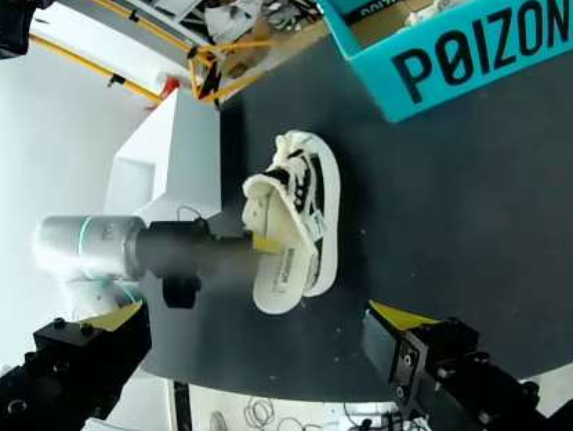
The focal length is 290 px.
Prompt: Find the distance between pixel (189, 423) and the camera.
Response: 151.2 cm

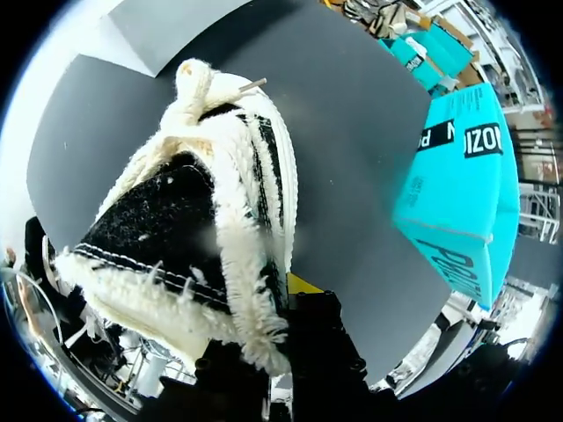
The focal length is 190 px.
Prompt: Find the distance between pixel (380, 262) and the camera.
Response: 24.1 cm

